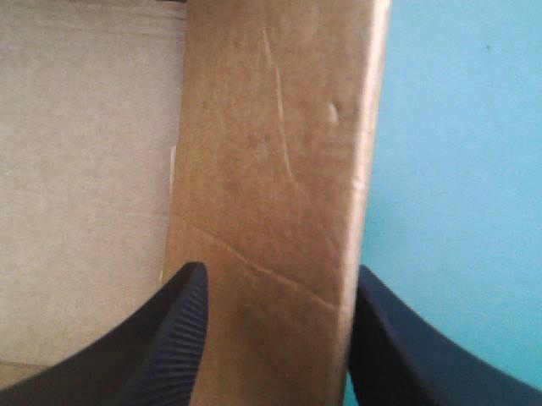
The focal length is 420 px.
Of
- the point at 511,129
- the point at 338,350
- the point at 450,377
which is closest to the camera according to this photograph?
the point at 450,377

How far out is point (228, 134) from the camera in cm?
13.7

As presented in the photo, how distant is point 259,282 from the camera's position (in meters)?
0.12

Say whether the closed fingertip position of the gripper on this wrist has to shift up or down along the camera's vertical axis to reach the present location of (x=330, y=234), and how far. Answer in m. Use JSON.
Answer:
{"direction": "up", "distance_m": 0.021}

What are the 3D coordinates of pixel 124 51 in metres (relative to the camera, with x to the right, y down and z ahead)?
(-0.064, -0.058, 0.185)

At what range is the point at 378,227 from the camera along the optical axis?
19.2cm

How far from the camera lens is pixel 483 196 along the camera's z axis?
0.617 feet

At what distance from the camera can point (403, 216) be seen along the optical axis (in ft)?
0.63

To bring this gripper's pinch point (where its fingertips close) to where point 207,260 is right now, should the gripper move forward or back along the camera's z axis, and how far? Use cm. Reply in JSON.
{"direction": "forward", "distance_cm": 2.5}

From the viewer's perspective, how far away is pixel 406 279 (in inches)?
7.64

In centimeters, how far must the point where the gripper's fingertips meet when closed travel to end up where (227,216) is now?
2.9

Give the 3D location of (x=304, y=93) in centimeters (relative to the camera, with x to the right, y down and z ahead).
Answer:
(0.8, -2.2, 10.0)

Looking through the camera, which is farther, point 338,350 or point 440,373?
point 338,350

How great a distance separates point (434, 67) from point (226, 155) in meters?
0.11

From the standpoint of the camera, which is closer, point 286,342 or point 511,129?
point 286,342

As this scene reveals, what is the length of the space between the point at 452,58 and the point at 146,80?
0.439ft

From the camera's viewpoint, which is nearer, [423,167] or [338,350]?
[338,350]

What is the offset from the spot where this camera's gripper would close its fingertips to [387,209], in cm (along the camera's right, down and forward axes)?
(5.2, -2.0, 6.9)

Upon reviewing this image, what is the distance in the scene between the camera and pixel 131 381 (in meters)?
0.07

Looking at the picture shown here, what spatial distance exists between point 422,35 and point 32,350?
230 millimetres

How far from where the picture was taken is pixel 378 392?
88 millimetres

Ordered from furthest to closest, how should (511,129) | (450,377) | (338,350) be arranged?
1. (511,129)
2. (338,350)
3. (450,377)

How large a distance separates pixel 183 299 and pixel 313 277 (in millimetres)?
30

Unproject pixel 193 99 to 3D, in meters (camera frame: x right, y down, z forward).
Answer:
(-0.031, -0.034, 0.170)

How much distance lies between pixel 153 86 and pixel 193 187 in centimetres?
5.4

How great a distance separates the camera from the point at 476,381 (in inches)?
2.64
